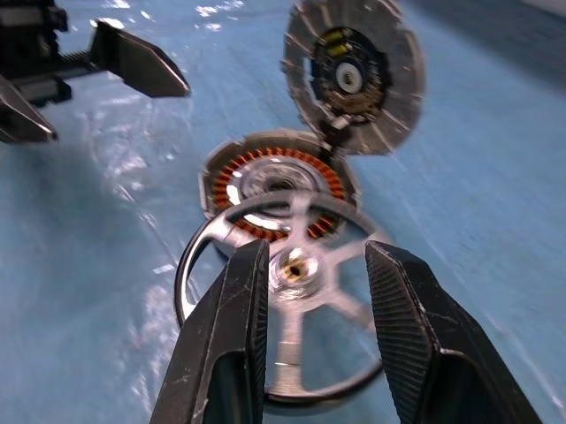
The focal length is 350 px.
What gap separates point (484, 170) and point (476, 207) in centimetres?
4.5

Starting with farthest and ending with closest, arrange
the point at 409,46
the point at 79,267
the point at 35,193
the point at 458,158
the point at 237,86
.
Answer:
the point at 237,86, the point at 458,158, the point at 35,193, the point at 79,267, the point at 409,46

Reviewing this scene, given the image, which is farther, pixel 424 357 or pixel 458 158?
pixel 458 158

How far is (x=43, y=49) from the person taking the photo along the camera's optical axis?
18.1 cm

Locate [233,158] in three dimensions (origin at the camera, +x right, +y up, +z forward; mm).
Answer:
(-28, 35, 216)

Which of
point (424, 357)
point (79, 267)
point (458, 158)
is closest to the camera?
point (424, 357)

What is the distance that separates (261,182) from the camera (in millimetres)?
204

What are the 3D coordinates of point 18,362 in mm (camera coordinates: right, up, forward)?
(-127, -72, 169)

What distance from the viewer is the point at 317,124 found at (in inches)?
8.51

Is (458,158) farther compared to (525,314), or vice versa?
(458,158)

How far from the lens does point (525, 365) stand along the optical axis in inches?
7.05

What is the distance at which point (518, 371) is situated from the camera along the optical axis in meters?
0.175

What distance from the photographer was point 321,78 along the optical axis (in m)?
0.198

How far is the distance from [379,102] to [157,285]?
0.156 m

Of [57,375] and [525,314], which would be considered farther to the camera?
[525,314]

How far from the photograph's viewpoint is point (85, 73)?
0.203 m

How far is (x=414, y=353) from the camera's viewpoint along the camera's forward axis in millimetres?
67

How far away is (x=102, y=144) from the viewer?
268 millimetres

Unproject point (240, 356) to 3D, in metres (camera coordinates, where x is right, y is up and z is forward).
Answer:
(-0.007, -0.025, 0.061)

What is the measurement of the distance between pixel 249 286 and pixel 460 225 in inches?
8.08

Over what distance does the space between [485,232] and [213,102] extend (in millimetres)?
241

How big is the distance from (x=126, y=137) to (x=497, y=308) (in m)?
0.280

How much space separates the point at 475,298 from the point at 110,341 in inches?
7.97
